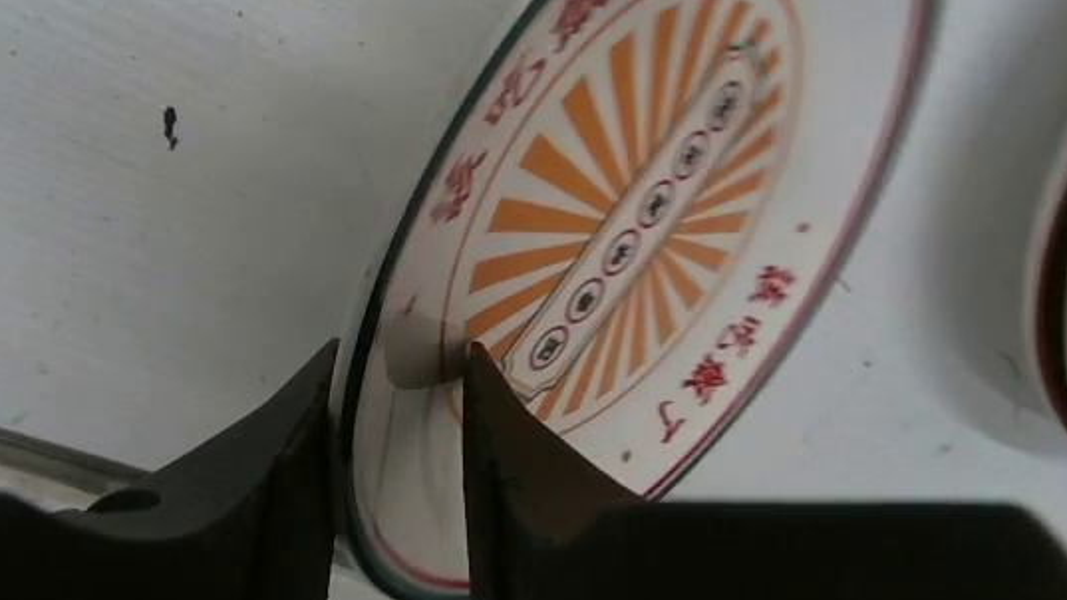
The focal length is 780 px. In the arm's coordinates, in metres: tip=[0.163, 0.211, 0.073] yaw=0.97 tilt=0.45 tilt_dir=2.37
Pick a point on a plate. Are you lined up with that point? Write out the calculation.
Plate: at (642, 193)
Going straight down, the gripper lands at: (404, 362)
Gap right in the picture ≈ 0.052 m
Gap up in the picture ≈ 0.025 m
Picture right, in the arm's axes = (cos(yaw), sin(yaw)) = (cos(0.97), sin(0.97)) = (0.565, 0.825)
Picture up, in the arm's axes = (-sin(yaw), cos(yaw)) = (-0.825, 0.565)
Move = gap right × picture right + gap up × picture up = 0.052 × (0.565, 0.825) + 0.025 × (-0.825, 0.565) = (0.009, 0.057) m
New position = tip + move = (0.163, 0.211) + (0.009, 0.057) = (0.172, 0.268) m
Distance to move = √(0.009² + 0.057²) = 0.058 m
Lined up (within 0.02 m)? 0.058 ≥ 0.02, so no
